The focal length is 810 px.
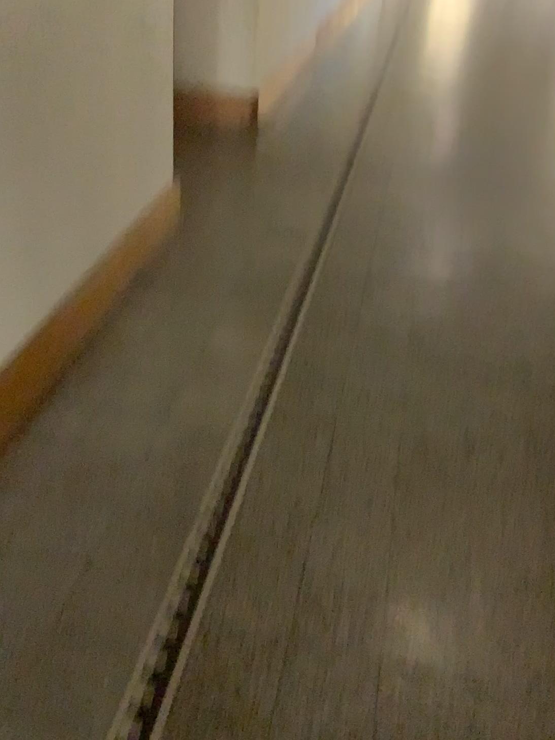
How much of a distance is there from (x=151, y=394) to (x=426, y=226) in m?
1.79

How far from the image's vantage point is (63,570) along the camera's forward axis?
6.24 ft

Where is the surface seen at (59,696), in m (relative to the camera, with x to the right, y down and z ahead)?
(-0.43, 0.64, 1.63)

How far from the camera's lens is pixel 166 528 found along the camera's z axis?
2.03m

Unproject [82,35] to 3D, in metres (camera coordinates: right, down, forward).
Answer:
(-0.57, -0.98, 2.34)

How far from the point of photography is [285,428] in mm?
2411

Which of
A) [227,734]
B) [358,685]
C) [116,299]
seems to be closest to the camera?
[227,734]

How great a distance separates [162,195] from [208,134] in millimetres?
1496

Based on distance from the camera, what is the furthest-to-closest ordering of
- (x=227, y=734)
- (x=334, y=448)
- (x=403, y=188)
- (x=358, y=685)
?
1. (x=403, y=188)
2. (x=334, y=448)
3. (x=358, y=685)
4. (x=227, y=734)

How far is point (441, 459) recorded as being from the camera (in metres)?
2.34

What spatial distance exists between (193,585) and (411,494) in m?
0.66

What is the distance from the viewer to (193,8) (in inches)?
183

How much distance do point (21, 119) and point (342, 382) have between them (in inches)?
49.1

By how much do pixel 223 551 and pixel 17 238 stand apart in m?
0.98

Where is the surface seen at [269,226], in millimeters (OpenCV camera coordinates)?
(-35, -649, 3642)

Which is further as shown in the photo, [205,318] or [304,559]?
[205,318]

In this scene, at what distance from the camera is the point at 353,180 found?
13.4 ft

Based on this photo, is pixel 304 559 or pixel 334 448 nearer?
pixel 304 559

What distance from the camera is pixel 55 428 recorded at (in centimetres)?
233

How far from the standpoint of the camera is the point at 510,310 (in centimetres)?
315

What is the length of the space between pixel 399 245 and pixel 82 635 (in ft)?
7.59

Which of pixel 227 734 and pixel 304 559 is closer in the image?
pixel 227 734

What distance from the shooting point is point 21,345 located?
2.25 m
